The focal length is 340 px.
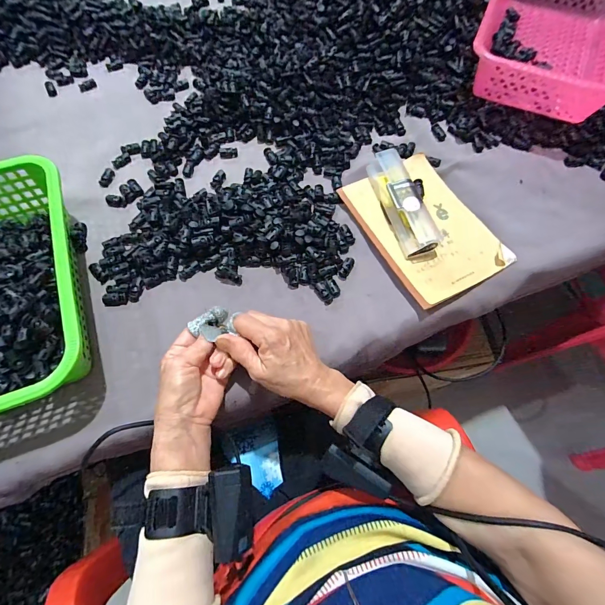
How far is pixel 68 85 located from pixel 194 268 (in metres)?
0.43

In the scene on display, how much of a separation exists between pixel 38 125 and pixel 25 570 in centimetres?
77.1

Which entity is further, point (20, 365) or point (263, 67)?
point (263, 67)

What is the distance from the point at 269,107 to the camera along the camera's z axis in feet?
1.71

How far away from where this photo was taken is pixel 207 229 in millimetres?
428

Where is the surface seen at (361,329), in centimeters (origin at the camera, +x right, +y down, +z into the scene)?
(7.2, 3.3, 40.8)

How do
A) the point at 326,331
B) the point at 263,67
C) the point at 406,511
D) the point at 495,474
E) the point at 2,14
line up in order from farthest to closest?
the point at 2,14, the point at 263,67, the point at 326,331, the point at 406,511, the point at 495,474

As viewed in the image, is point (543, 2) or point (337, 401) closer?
point (337, 401)

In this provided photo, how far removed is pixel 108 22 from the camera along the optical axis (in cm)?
59.3

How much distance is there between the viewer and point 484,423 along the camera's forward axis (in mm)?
968

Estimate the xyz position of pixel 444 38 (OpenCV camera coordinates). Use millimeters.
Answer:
(227, -424, 537)

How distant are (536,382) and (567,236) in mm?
535

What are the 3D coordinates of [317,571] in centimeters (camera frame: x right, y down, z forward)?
(1.2, 22.3, 27.8)

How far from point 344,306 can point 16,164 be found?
0.43 m

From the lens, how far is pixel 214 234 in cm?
43.0

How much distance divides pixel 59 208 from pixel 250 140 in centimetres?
28.7

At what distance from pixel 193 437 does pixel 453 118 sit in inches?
22.18

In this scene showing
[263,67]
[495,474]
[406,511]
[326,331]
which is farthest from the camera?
[263,67]

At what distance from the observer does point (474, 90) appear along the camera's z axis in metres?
0.51

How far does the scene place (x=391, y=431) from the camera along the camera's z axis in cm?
31.2

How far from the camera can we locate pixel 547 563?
0.24 m

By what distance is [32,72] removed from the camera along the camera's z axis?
0.58 m

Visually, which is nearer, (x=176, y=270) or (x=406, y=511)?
(x=406, y=511)
